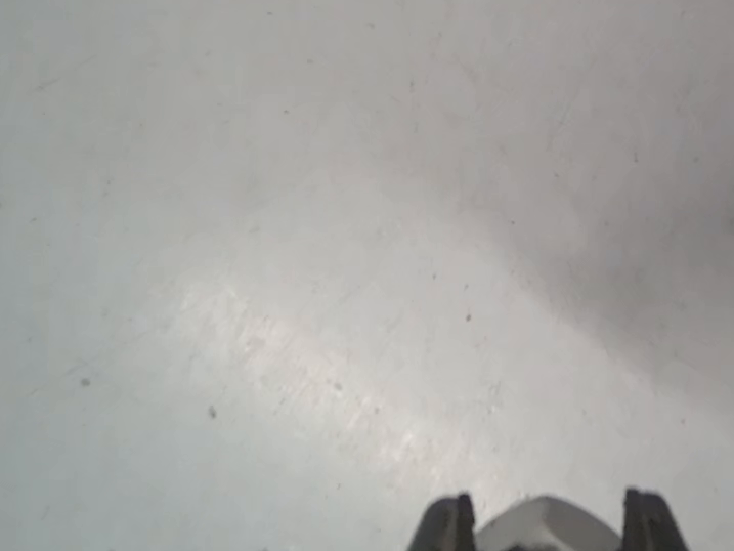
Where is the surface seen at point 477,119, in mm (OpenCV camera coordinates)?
(21, -27, 125)

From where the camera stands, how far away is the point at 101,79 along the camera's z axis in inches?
5.74

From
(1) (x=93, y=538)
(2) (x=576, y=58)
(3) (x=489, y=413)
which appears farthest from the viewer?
(1) (x=93, y=538)

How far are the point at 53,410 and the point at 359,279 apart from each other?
70 millimetres

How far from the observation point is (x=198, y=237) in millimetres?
149

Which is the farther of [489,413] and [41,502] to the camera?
[41,502]

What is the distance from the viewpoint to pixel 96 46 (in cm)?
14.4

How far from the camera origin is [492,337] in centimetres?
13.6

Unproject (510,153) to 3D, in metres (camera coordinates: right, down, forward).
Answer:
(0.027, -0.021, 0.125)

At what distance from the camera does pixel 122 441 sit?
0.548 feet

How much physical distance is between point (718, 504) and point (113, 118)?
137 mm

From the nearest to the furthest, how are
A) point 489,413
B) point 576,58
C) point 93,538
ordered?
point 576,58
point 489,413
point 93,538

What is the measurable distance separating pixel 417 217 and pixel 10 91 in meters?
0.082

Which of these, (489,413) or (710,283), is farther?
(489,413)

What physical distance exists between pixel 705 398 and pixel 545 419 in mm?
32

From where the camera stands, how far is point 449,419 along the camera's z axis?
0.144 m

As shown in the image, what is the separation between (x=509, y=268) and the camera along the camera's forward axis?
0.431 ft

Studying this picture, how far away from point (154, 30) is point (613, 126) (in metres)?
0.088

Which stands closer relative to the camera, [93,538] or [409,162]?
[409,162]

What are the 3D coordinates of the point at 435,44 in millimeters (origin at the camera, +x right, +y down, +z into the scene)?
(13, -39, 124)

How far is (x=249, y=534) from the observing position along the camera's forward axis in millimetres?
165

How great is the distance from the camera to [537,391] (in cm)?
13.7

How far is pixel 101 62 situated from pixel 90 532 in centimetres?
9.2
